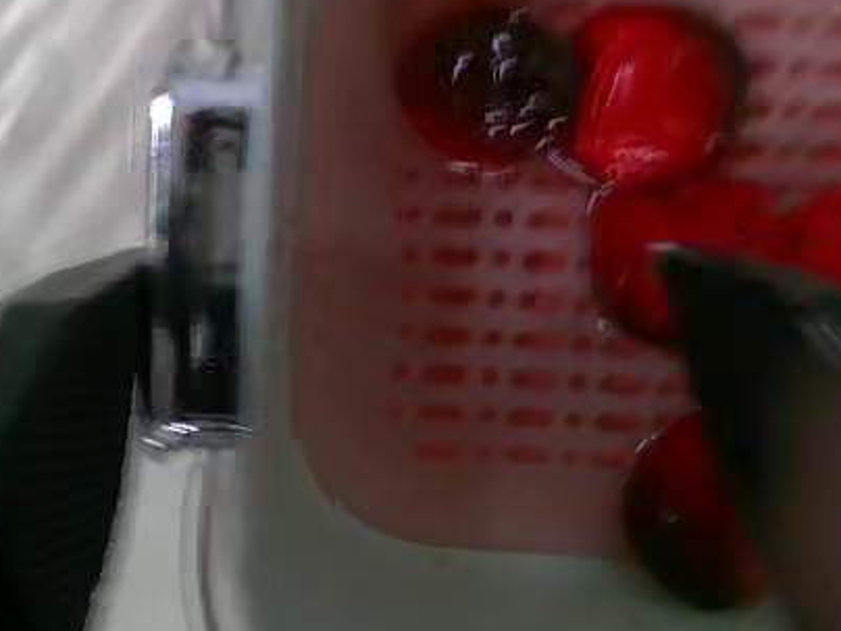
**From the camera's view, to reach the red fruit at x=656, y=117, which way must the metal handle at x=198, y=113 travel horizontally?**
Right

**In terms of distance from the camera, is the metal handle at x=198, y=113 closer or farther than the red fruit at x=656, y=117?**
Closer

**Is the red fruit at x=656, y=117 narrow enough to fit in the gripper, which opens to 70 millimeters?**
Yes

